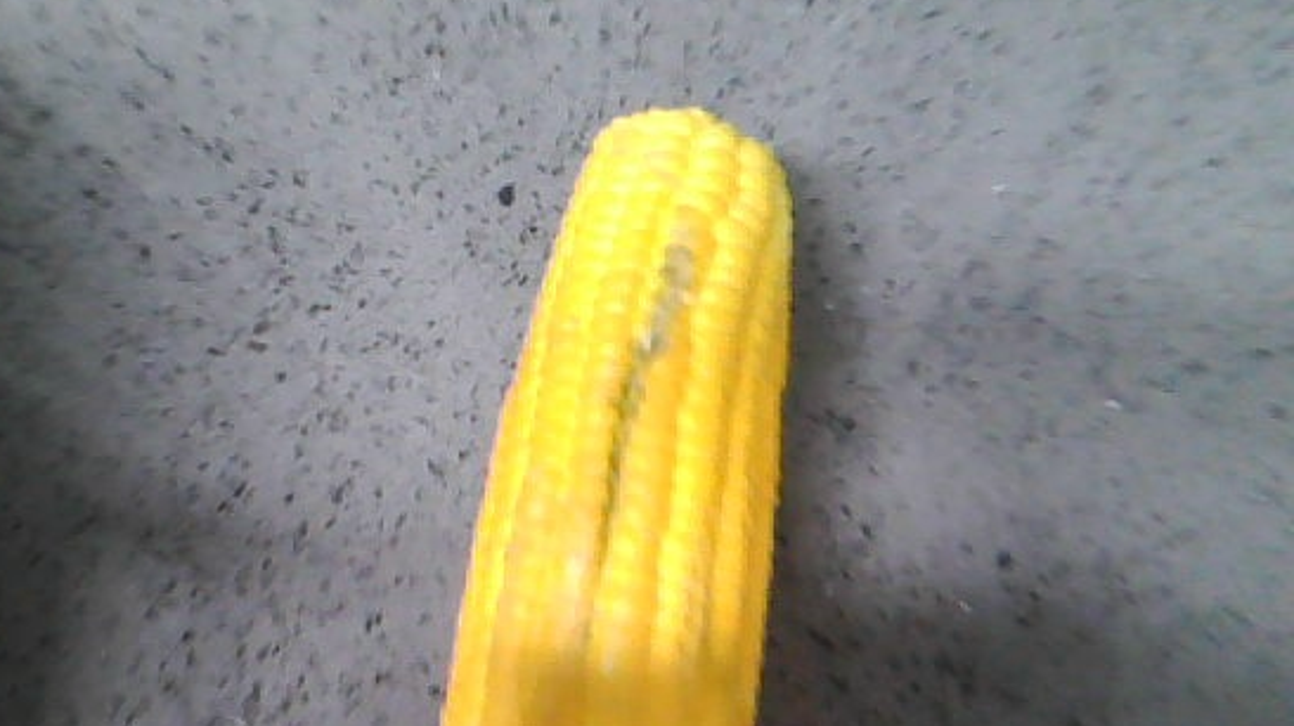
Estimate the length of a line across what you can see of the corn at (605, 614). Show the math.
True span ~ 4.7 cm
Endpoints: (465, 598), (763, 632)
Span in pixels = sqrt((763 - 465)**2 + (632 - 598)**2) = 300 px
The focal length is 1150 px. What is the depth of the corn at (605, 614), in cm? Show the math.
Depth = focal length * true span / span in pixels = 1150 * 4.7 / 300 = 18.0 cm
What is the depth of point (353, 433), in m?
0.228
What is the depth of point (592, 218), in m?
0.188
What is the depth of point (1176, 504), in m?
0.213
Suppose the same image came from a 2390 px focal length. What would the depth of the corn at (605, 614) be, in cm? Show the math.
Depth = focal length * true span / span in pixels = 2390 * 4.7 / 300 = 37.4 cm
